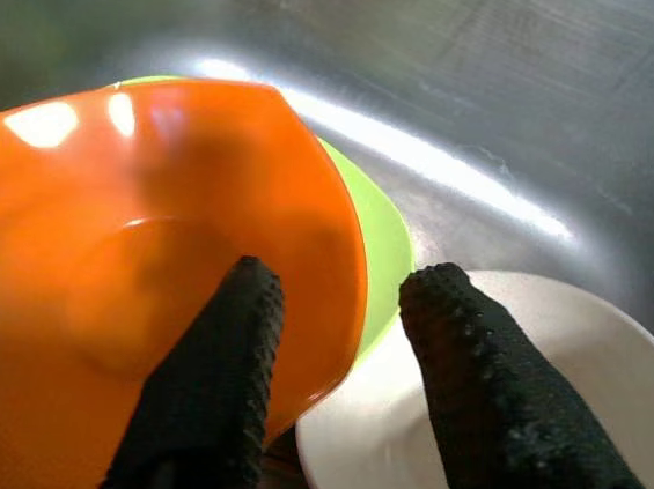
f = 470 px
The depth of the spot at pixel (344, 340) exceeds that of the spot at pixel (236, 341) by 5.7 cm.
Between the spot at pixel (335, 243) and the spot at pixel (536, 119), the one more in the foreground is the spot at pixel (335, 243).
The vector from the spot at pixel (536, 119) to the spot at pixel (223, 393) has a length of 28.9 cm.
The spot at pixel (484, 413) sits 6.5 cm from the camera.
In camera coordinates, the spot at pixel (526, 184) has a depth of 31.8 cm.
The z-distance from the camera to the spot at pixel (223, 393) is 6.1 cm.
